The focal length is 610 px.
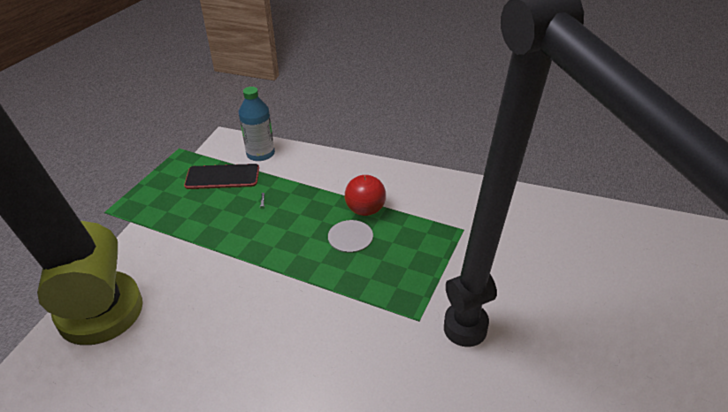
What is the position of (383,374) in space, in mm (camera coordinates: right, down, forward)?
(30, 257, 929)

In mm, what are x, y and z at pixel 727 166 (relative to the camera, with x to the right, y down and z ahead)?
(281, -30, 469)

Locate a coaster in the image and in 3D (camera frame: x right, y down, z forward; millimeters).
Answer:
(350, 236), at (-25, 58, 1151)

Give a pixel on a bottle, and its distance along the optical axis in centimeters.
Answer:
(256, 126), 128.6 centimeters

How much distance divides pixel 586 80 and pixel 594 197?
2.425ft

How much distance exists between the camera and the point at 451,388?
35.73 inches

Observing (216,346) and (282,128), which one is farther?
(282,128)

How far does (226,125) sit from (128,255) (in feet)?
6.047

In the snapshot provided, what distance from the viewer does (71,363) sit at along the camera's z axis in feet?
3.135

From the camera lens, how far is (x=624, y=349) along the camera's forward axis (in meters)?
0.953

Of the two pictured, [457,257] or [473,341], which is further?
[457,257]

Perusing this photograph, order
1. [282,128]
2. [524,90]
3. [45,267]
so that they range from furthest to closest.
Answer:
[282,128] → [45,267] → [524,90]

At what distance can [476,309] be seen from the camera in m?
0.922

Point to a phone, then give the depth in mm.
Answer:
(222,176), 1292 mm

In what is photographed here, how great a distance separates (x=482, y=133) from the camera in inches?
110.29

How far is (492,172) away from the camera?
0.725 m

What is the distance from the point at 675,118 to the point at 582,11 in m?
0.148

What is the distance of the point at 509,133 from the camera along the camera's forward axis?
674mm

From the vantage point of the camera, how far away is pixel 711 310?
39.62 inches

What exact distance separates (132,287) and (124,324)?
66 mm
